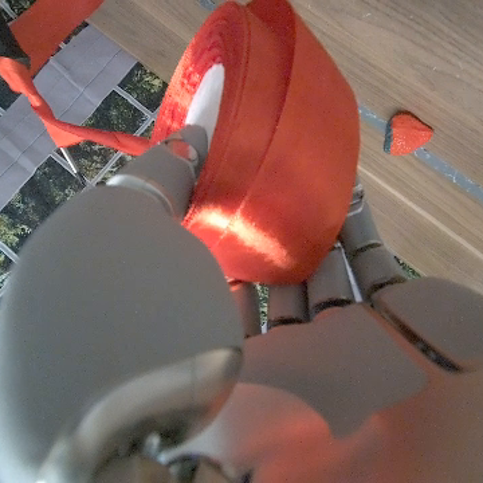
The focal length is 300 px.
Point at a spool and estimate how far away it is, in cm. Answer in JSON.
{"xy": [263, 128], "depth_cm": 9.5}
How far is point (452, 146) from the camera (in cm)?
34.8
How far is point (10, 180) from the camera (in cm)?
63.4
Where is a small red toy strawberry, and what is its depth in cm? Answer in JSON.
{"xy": [407, 133], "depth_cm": 34.3}
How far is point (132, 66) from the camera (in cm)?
69.9
